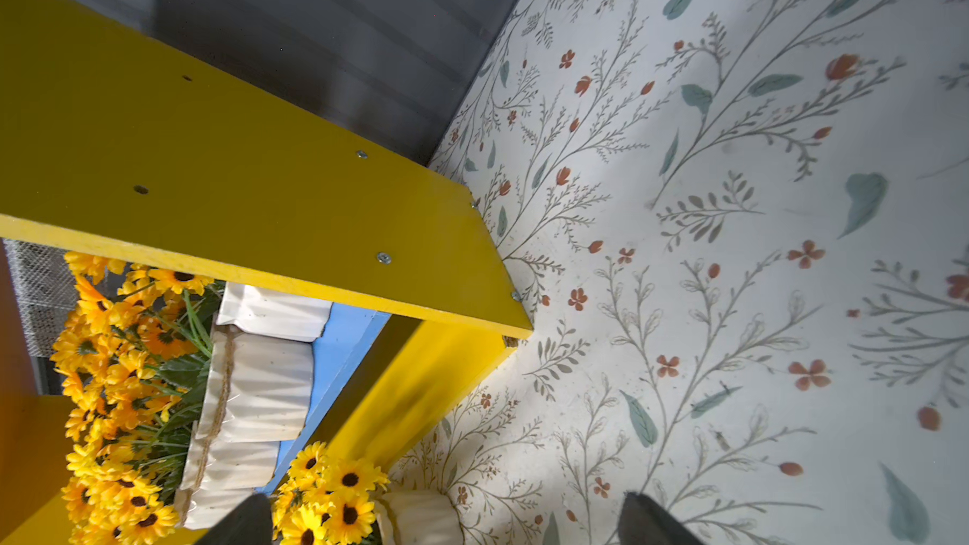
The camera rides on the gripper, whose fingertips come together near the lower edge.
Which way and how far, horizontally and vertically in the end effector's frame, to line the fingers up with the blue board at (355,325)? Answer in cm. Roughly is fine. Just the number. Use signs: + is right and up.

(-7, -4)

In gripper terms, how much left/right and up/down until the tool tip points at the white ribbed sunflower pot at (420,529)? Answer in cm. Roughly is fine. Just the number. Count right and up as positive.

(-3, -22)

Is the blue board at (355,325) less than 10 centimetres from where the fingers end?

no

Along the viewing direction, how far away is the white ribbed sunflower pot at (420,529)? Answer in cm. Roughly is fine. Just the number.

33

